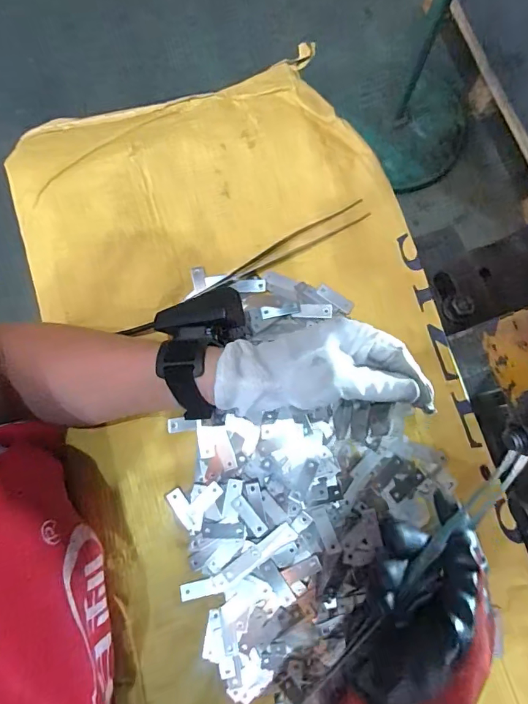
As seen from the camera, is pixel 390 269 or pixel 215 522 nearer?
pixel 215 522

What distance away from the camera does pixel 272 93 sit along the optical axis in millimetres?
414

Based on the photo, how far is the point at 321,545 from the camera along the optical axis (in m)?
0.345

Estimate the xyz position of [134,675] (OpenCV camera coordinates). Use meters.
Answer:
(-0.098, 0.245, 0.326)

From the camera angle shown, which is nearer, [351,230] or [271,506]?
[271,506]

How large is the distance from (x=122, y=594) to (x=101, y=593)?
2.10 inches

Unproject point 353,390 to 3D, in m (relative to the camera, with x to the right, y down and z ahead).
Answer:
(0.059, 0.025, 0.282)

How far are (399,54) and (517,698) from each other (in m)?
1.337

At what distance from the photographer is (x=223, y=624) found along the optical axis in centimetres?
34.1

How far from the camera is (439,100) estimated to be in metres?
1.122

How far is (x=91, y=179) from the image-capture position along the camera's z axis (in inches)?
15.82

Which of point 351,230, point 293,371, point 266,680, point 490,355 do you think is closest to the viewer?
point 490,355

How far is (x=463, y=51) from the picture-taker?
108.2 centimetres

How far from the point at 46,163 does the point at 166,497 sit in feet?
1.127

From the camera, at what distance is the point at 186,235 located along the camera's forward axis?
0.400m

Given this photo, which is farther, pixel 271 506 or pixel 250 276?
pixel 250 276

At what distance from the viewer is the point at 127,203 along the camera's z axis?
39.9cm

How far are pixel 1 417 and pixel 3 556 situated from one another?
0.162m

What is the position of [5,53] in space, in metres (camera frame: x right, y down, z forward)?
(-0.846, -0.976, 1.408)

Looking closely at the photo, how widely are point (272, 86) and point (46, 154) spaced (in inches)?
9.23

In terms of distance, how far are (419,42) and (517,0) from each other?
0.734ft

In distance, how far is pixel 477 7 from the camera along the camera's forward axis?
1.039 meters

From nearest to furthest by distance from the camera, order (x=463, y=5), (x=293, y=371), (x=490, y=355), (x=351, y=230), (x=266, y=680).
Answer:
(x=490, y=355) → (x=293, y=371) → (x=266, y=680) → (x=351, y=230) → (x=463, y=5)
